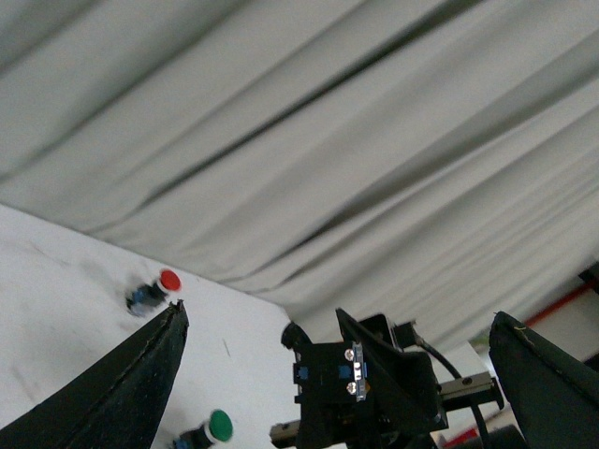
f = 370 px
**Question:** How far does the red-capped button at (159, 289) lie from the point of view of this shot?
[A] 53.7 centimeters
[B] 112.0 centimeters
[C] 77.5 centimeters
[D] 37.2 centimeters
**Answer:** A

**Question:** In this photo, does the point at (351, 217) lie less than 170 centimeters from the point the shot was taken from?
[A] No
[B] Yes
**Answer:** B

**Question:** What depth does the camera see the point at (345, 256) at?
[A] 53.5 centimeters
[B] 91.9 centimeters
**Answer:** B

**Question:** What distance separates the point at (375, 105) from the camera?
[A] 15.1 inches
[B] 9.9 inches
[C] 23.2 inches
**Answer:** C

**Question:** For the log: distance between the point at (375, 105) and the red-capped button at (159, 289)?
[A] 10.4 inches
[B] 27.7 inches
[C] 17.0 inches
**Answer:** C

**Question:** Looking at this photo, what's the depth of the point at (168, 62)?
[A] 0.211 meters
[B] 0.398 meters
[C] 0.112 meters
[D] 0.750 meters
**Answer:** B

